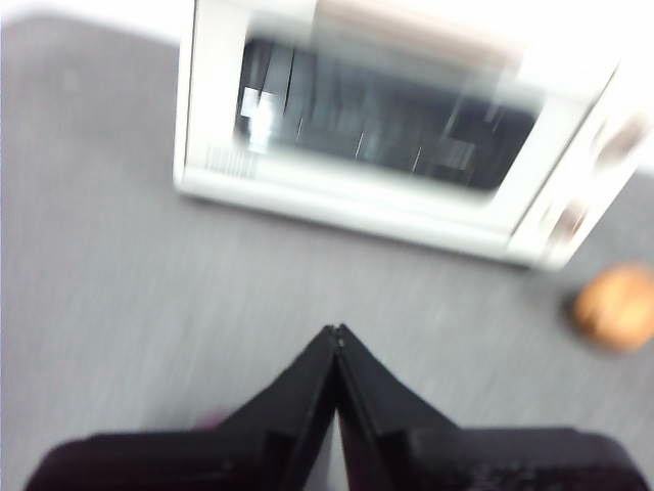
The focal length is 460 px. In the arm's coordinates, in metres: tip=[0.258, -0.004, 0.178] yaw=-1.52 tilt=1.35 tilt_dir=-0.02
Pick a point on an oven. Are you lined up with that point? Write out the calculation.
Oven: pixel (388, 134)
Spot straight below the gripper: below the picture
Gap right in the picture ≈ 0.051 m
Gap up in the picture ≈ 0.265 m
Picture right, in the arm's axes = (cos(yaw), sin(yaw)) = (cos(-1.52), sin(-1.52)) = (0.051, -0.999)
Picture up, in the arm's axes = (-sin(yaw), cos(yaw)) = (0.999, 0.051)
Move = gap right * picture right + gap up * picture up = 0.051 * (0.051, -0.999) + 0.265 * (0.999, 0.051) = (0.267, -0.037) m
New position = tip + move = (0.258, -0.004) + (0.267, -0.037) = (0.525, -0.041) m
Distance to move = sqrt(0.267^2 + (-0.037)^2) = 0.270 m
Lined up (within 0.02 m)? 0.270 >= 0.02, so no
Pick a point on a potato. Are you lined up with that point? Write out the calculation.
Potato: pixel (613, 308)
Spot straight below the gripper: below the picture
Gap right in the picture ≈ 0.263 m
Gap up in the picture ≈ 0.202 m
Picture right, in the arm's axes = (cos(yaw), sin(yaw)) = (cos(-1.52), sin(-1.52)) = (0.051, -0.999)
Picture up, in the arm's axes = (-sin(yaw), cos(yaw)) = (0.999, 0.051)
Move = gap right * picture right + gap up * picture up = 0.263 * (0.051, -0.999) + 0.202 * (0.999, 0.051) = (0.215, -0.252) m
New position = tip + move = (0.258, -0.004) + (0.215, -0.252) = (0.473, -0.256) m
Distance to move = sqrt(0.215^2 + (-0.252)^2) = 0.331 m
Lined up (within 0.02 m)? 0.331 >= 0.02, so no
